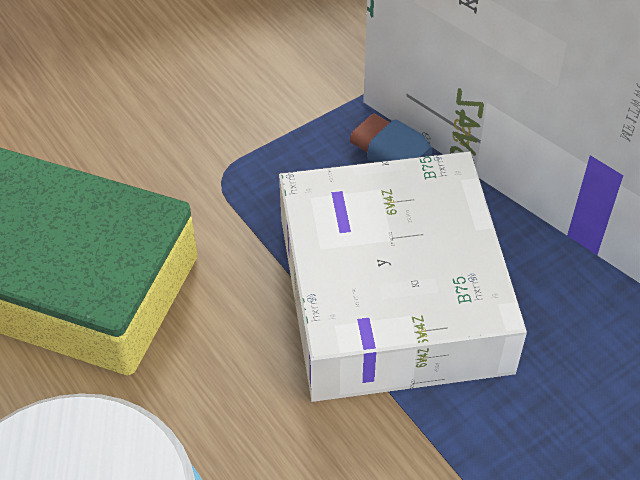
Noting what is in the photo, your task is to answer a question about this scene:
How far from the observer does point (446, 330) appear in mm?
351

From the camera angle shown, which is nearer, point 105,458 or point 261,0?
point 105,458

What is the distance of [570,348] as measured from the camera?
0.379 metres

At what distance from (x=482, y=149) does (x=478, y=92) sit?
2.7 centimetres

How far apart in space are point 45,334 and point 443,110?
16.6 centimetres

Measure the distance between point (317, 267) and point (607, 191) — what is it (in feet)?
0.337

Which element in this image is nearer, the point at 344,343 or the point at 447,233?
the point at 344,343

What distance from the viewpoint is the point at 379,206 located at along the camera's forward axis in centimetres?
38.2

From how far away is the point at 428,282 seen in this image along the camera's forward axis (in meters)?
0.362

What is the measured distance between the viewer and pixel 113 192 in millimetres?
383

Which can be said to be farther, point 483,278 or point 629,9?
point 483,278

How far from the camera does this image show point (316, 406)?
14.43 inches

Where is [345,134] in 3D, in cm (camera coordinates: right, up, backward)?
(1.0, 4.2, -44.0)

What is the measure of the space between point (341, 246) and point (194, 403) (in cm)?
7.2

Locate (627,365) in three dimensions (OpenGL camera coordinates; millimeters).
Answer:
(104, -43, -375)

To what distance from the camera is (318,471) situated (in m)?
0.352

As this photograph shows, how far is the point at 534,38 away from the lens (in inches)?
14.07
